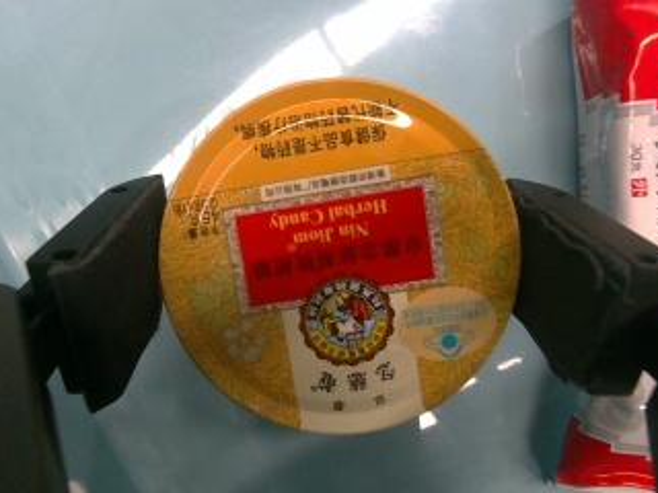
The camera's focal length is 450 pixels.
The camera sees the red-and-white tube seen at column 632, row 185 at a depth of 9.1 centimeters.
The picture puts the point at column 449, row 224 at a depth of 7.5 centimeters.
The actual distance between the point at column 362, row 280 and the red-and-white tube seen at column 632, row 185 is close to 5.9 centimeters.
